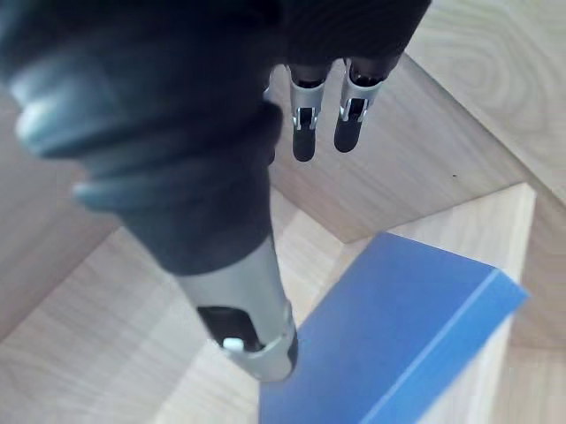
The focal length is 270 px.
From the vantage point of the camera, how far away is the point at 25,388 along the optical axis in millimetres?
357

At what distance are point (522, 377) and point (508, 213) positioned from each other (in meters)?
0.423

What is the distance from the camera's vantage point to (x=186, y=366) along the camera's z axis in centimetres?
42.1

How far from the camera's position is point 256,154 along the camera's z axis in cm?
5.2

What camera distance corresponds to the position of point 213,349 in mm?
440

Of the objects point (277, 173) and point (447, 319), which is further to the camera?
point (277, 173)

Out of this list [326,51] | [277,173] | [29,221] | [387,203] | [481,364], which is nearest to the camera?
[326,51]

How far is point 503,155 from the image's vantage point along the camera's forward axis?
27.1 cm

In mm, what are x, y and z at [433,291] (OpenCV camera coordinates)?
(137, 59, 230)

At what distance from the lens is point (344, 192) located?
16.85 inches

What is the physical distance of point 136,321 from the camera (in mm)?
420

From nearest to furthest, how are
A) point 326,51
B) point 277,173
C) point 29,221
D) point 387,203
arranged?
point 326,51 → point 29,221 → point 387,203 → point 277,173

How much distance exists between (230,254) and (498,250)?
29.3 cm

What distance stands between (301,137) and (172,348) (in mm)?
400

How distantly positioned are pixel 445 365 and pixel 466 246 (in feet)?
0.473

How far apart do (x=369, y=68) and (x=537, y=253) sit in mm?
365

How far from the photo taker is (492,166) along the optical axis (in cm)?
28.4

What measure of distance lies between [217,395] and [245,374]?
5.0 centimetres

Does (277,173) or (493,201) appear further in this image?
(277,173)

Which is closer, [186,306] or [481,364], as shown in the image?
[481,364]

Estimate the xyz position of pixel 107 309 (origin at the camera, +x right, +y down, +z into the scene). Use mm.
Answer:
(-257, 134, 413)

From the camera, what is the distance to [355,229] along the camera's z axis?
0.477 meters

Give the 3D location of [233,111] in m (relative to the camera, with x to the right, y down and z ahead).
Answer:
(-0.007, -0.019, 0.046)
